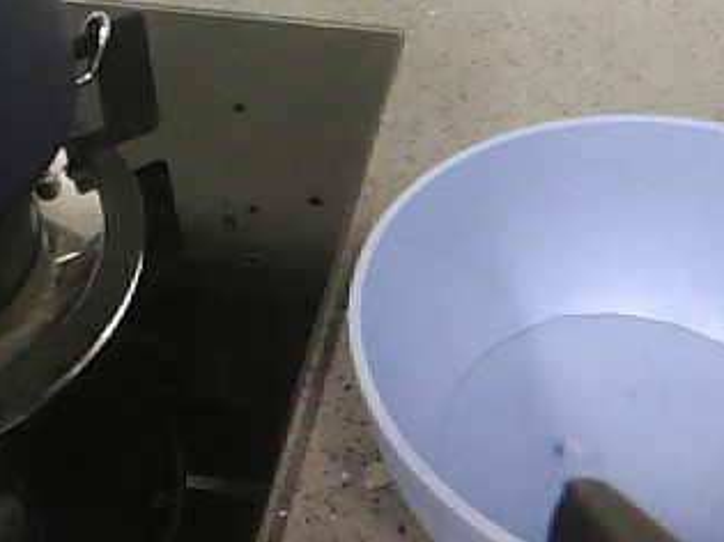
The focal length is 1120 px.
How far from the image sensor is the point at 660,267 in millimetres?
338

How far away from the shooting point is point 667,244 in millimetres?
334

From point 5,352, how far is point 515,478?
15.6cm

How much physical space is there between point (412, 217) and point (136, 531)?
113 millimetres

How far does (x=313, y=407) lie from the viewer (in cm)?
33.8

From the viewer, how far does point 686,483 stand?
1.016 ft

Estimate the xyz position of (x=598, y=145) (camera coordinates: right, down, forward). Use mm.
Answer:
(66, -35, 319)

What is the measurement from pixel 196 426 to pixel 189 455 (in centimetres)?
1.1

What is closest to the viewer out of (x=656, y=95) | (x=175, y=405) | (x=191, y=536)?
(x=191, y=536)

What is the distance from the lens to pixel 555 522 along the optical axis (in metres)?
0.112

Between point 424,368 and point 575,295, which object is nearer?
point 424,368

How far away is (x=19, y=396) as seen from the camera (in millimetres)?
327

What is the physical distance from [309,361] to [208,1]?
8.53 inches

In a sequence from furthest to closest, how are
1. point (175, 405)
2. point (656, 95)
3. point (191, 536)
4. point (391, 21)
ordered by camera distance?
point (391, 21) → point (656, 95) → point (175, 405) → point (191, 536)

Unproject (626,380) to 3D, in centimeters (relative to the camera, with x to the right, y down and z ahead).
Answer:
(7.6, 3.2, 33.2)

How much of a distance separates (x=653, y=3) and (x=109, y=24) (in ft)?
0.792

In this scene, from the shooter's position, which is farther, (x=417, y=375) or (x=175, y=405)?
(x=175, y=405)

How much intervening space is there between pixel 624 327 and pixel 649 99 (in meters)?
0.133

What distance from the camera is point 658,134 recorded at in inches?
12.55

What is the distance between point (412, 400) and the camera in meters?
0.308

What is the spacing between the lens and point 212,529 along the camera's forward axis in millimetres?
304

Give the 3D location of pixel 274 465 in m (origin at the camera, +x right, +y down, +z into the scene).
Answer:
(-0.025, 0.055, 0.320)
